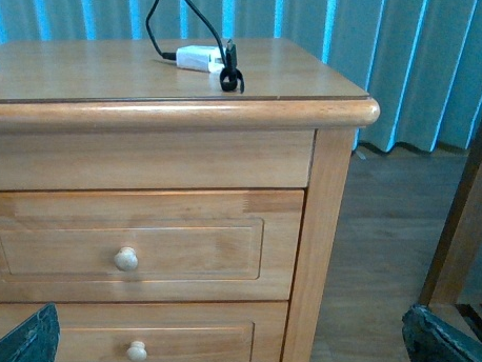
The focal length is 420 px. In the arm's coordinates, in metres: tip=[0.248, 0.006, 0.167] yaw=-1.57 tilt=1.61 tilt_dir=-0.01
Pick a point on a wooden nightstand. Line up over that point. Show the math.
Wooden nightstand: at (314, 237)
Where the gripper would land: below the image
Gap right in the image ≈ 0.122 m
Gap up in the image ≈ 0.314 m
Image right, in the arm's axes = (cos(yaw), sin(yaw)) = (cos(-1.57), sin(-1.57)) = (0.001, -1.000)
Image up, in the arm's axes = (-sin(yaw), cos(yaw)) = (1.000, 0.001)
Move = gap right × image right + gap up × image up = 0.122 × (0.001, -1.000) + 0.314 × (1.000, 0.001) = (0.314, -0.122) m
Goal = tip + move = (0.248, 0.006) + (0.314, -0.122) = (0.562, -0.116) m
Distance to move = √(0.314² + (-0.122)²) = 0.337 m
Lined up before the move (within 0.02 m)? 0.337 ≥ 0.02, so no
